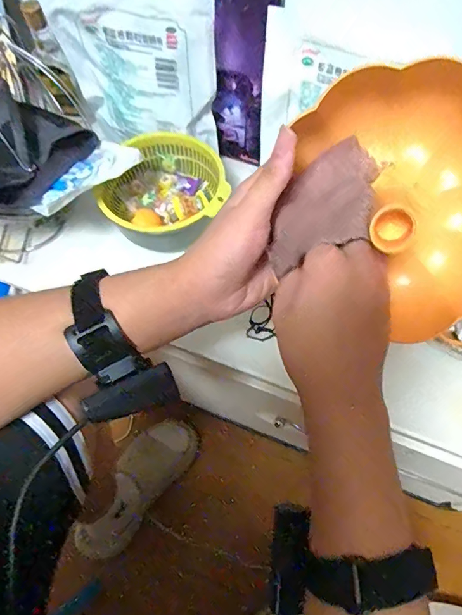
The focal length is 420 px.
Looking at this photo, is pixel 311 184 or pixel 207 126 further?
pixel 207 126

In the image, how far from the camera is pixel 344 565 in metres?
0.22

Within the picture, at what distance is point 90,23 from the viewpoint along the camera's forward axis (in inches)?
19.45

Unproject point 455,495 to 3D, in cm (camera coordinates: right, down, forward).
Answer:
(31.5, 26.3, 54.5)

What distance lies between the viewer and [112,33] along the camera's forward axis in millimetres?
499

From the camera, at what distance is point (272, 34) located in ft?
1.51

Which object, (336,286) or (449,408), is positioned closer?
(336,286)

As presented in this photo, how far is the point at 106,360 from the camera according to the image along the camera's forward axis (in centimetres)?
31.0

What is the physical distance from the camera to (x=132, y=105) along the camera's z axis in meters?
0.55

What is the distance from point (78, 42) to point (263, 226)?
14.85 inches

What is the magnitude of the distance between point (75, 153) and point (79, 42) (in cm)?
11.7

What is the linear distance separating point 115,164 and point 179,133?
101mm

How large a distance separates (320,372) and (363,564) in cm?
11.5

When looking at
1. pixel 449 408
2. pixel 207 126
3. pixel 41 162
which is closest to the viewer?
pixel 449 408

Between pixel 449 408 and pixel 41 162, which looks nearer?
pixel 449 408

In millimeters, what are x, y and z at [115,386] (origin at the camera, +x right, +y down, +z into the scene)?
(-87, 61, 316)

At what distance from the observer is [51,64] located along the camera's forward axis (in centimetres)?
61.6

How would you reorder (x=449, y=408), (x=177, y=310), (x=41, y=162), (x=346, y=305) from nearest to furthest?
(x=346, y=305), (x=177, y=310), (x=449, y=408), (x=41, y=162)

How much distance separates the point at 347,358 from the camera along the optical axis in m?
0.27

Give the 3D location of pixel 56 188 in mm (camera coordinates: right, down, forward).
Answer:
(-191, -128, 491)

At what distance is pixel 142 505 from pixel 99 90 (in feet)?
2.04

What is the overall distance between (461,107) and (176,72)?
0.34 metres

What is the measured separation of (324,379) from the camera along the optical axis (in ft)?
0.89
